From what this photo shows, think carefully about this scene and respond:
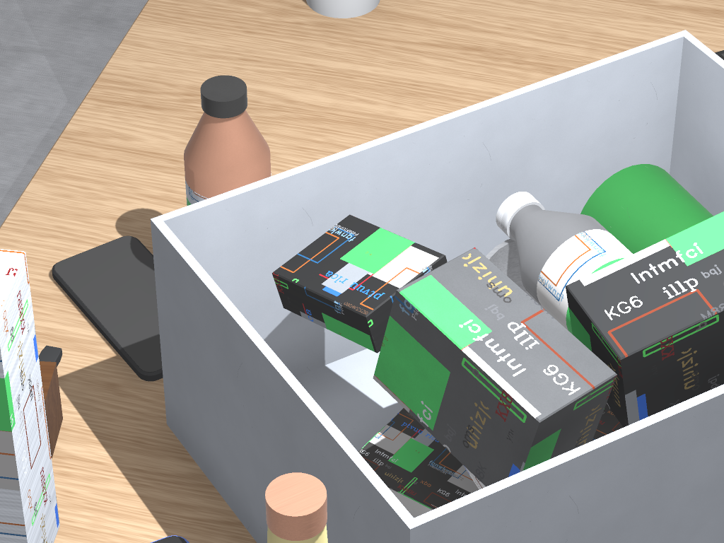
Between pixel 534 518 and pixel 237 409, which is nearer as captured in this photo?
pixel 534 518

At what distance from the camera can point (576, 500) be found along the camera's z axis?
1.239m

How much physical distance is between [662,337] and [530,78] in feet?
1.846

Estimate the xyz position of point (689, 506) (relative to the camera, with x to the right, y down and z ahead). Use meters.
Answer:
(0.186, 0.134, 1.300)

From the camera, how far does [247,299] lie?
1.449 meters

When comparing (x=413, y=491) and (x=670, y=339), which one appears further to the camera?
(x=413, y=491)

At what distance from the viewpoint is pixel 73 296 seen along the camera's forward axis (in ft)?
5.161

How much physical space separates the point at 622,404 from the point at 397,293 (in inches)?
5.60

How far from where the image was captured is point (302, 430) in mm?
1266

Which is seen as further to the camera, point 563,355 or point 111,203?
point 111,203

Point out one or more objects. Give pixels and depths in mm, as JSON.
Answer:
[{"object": "box", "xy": [353, 278], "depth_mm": 1355}]

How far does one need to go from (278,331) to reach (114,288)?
15.4 cm

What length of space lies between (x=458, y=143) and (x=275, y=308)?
0.159 metres

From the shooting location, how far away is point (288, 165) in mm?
1698

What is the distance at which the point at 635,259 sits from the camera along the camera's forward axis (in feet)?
4.251

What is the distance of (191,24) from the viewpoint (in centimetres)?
184.5

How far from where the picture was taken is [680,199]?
151.1 centimetres

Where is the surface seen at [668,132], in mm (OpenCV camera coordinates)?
(211, -96, 1573)
